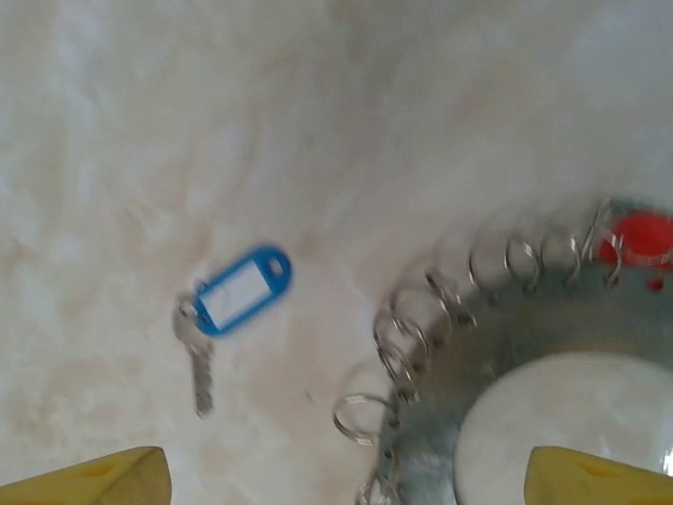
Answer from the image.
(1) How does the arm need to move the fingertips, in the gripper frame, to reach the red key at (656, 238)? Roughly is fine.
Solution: It's 9 cm to the right, 3 cm up and 6 cm forward.
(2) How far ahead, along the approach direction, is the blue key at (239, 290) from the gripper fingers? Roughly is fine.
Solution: Looks like 10 cm.
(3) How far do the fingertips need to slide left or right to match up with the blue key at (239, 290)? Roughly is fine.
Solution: About 4 cm to the left, I think.
